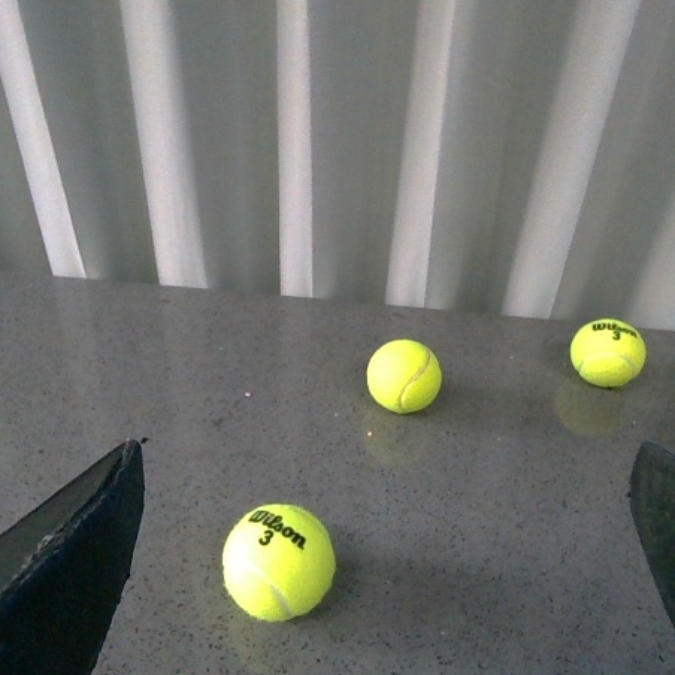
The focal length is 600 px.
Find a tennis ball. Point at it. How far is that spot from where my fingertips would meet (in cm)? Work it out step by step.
Where the fingertips would meet: pixel (380, 467), depth ~ 10.2 cm
Tennis ball: pixel (277, 553), depth ~ 34.1 cm
Ahead = object depth - fingertip depth = 34.1 - 10.2 = 23.9 cm
Right of the fingertips ~ -3.8 cm
Down from the fingertips ~ 10.0 cm
Distance = sqrt(ahead**2 + right**2 + down**2) = sqrt(23.9**2 + (-3.8)**2 + 10.0**2) = 26.2 cm
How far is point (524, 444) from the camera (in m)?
0.521
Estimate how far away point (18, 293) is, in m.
0.722
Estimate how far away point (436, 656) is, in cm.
35.1
